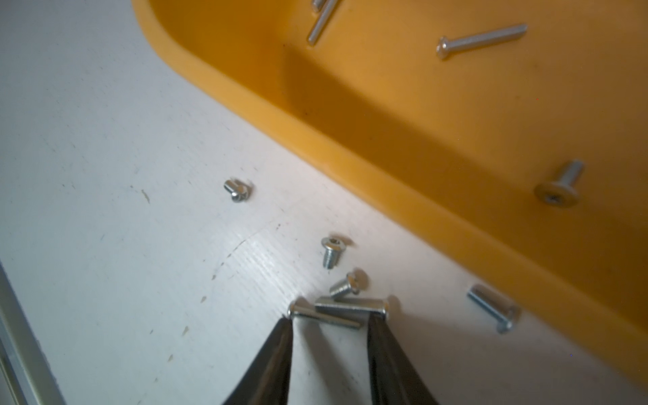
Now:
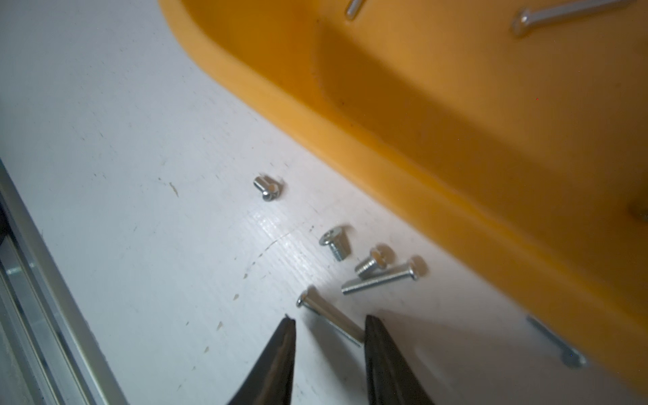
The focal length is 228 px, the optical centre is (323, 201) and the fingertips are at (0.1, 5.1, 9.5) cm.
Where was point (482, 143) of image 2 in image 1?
[422, 145]
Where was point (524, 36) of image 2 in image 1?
[447, 59]
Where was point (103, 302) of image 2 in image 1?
[59, 318]
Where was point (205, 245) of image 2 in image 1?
[174, 249]
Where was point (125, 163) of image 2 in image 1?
[97, 173]
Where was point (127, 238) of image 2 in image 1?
[92, 247]
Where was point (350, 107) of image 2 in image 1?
[312, 117]
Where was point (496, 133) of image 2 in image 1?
[432, 136]
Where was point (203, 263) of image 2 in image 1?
[170, 267]
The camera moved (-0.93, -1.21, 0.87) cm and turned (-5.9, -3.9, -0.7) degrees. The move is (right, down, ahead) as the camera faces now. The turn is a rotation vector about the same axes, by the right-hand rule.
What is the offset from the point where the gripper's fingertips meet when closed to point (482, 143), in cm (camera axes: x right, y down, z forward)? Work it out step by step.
Same point in image 1: (422, 145)
Lens distortion: small
Corrected for the turn = (422, 145) rotated by (5.9, 3.9, 0.7) degrees = (445, 118)
Parallax in x = 445 - 482 = -37 px
Pixels from centre = 445 - 323 = 122 px
Depth = (focal length × move right - pixels from centre × move ahead) / parallax = (228 × (-0.93) - 122 × 0.87) / (-37) = (-212.04 - 106.14) / (-37) = -318.18 / (-37) = 8.6 cm
Right of the camera = (x - centre x) × depth / focal length = (482 - 323) × 8.6 / 228 = 6.0 cm
Down from the camera = (y - centre y) × depth / focal length = (143 - 201) × 8.6 / 228 = -2.2 cm
From the fingertips = (right, down, depth) - fingertips = (6.0, -2.2, 8.6) - (0.1, 5.1, 9.5) = (5.9, -7.3, -0.9) cm
Between the fingers? no
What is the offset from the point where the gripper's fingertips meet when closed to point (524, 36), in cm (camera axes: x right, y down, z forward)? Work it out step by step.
Same point in image 1: (447, 59)
Lens distortion: small
Corrected for the turn = (447, 59) rotated by (5.9, 3.9, 0.7) degrees = (481, 19)
Parallax in x = 481 - 524 = -43 px
Pixels from centre = 481 - 323 = 158 px
Depth = (focal length × move right - pixels from centre × move ahead) / parallax = (228 × (-0.93) - 158 × 0.87) / (-43) = (-212.04 - 137.46) / (-43) = -349.5 / (-43) = 8.1 cm
Right of the camera ≈ 7.2 cm
Down from the camera ≈ -5.5 cm
From the fingertips = (right, down, depth) - fingertips = (7.2, -5.5, 8.1) - (0.1, 5.1, 9.5) = (7.1, -10.6, -1.4) cm
Between the fingers? no
